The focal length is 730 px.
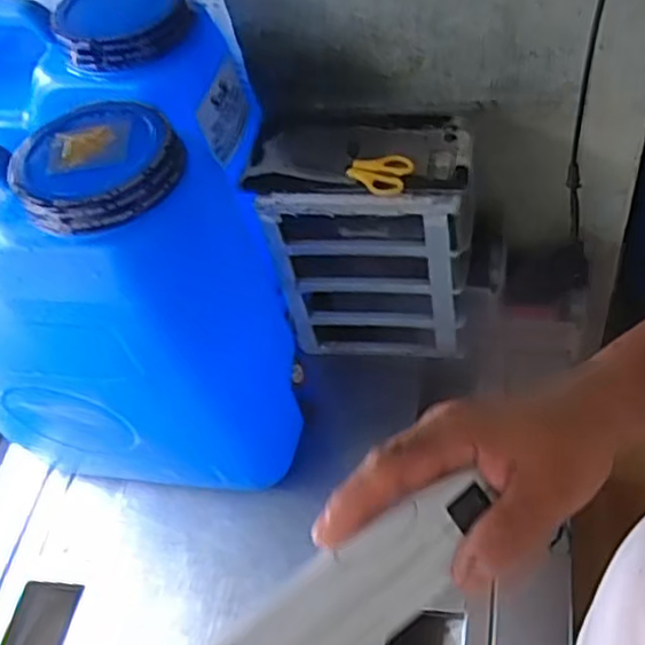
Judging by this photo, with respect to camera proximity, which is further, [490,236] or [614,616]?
[490,236]

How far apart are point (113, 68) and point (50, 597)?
58.1 cm

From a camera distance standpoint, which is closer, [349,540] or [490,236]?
[349,540]

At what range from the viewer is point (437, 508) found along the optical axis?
30.9 centimetres

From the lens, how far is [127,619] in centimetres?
80.7

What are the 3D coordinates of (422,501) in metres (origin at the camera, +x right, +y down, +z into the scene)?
(0.045, 0.078, 0.311)

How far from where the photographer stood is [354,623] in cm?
29.2

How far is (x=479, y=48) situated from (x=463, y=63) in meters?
0.025

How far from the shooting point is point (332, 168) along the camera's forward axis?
77.9 cm

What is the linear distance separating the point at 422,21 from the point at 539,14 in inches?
4.65

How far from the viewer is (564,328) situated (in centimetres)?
84.6

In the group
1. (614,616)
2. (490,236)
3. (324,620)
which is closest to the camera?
(324,620)

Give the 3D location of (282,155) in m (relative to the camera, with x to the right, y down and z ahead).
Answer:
(-0.036, -0.181, 0.815)

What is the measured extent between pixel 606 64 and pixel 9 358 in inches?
25.21

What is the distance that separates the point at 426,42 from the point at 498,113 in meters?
0.113

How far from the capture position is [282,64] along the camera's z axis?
0.819 metres

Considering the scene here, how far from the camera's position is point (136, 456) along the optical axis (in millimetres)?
792

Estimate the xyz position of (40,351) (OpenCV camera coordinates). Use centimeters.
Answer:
(-23.0, 2.6, 66.0)

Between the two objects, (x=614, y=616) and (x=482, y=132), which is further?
(x=482, y=132)

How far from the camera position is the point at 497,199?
88.3 centimetres

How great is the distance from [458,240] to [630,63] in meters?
0.260

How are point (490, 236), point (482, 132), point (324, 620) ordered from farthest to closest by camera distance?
point (490, 236) > point (482, 132) > point (324, 620)

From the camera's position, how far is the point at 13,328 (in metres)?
0.648
